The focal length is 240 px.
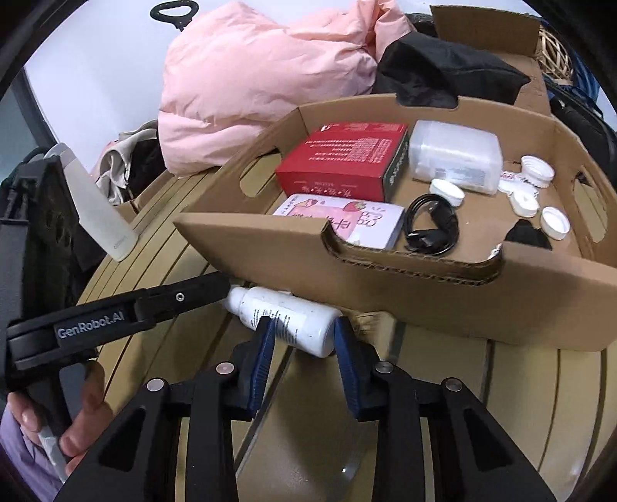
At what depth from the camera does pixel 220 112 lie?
25.6 cm

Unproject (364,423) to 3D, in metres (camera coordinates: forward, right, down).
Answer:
(0.096, 0.030, 0.081)

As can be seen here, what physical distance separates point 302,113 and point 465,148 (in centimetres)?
18.7

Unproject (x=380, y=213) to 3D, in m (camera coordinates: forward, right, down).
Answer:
(0.154, 0.052, -0.032)

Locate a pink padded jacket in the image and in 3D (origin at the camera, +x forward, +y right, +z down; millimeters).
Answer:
(266, 73), at (210, -44, -218)

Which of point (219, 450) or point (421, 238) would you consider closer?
point (219, 450)

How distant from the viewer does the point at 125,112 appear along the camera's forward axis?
88.3 cm

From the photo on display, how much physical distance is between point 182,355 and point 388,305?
152 millimetres

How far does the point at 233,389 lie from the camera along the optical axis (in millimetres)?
69

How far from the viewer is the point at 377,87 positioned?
24.4 cm

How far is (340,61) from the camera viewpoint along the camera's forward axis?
0.662 ft

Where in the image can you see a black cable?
(432, 223)

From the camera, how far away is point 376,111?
0.20 meters

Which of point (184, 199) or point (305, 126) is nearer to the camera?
point (305, 126)

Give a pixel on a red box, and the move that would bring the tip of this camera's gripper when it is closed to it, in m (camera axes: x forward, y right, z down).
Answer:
[343,155], offset (0.054, 0.031, -0.125)

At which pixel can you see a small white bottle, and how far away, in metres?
(287,314), 0.121 metres

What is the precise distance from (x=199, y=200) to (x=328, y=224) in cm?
12.0

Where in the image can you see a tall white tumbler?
(100,209)

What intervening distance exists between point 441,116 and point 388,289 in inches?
7.99

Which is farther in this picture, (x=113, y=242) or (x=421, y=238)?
(x=113, y=242)

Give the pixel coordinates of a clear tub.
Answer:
(454, 155)

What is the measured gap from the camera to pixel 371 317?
120 mm

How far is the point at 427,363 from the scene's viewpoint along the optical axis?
104 millimetres
